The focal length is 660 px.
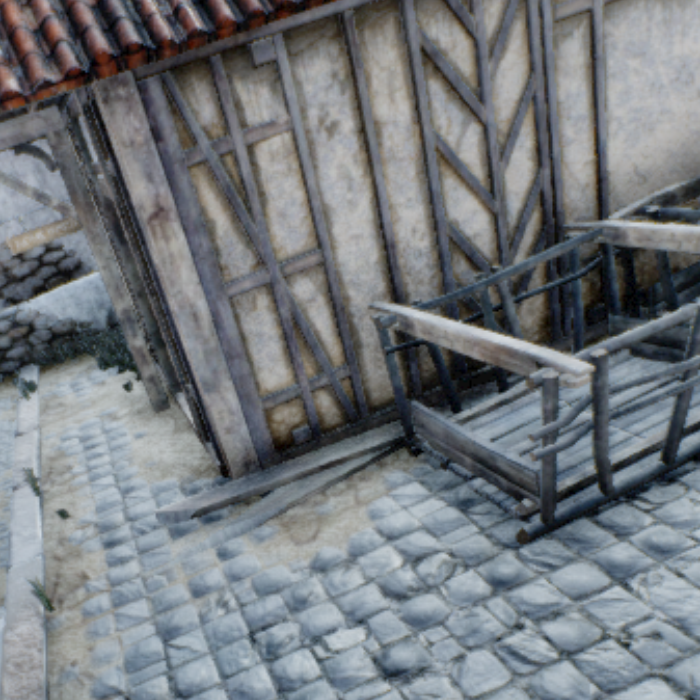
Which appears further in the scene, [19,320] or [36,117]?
[19,320]

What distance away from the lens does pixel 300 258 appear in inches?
189

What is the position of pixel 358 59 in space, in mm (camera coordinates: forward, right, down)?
(4664, -1, -1800)

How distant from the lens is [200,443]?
593cm

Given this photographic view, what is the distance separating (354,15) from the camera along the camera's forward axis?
462 centimetres

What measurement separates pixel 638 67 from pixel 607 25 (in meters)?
0.41

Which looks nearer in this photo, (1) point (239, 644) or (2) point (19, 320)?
(1) point (239, 644)

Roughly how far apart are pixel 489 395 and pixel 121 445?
347 cm

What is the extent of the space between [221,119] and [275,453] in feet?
7.73

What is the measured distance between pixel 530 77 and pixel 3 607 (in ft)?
17.2

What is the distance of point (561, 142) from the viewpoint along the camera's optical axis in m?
5.51

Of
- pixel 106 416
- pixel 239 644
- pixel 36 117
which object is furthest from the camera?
pixel 106 416

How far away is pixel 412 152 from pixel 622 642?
3.38 m

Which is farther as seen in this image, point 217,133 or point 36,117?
point 36,117

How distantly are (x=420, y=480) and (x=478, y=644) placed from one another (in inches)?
60.5

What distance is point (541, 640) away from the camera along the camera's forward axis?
3180 mm

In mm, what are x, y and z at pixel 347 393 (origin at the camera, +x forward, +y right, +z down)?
(5267, -43, 368)

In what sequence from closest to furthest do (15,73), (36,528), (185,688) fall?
(185,688) → (15,73) → (36,528)

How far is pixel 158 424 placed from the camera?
21.5ft

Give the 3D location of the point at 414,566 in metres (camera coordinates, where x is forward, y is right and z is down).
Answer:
(3.83, 0.36, 1.27)

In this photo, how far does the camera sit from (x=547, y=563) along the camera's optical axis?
3666mm

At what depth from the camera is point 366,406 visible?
17.5ft

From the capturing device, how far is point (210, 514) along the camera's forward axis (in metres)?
4.78
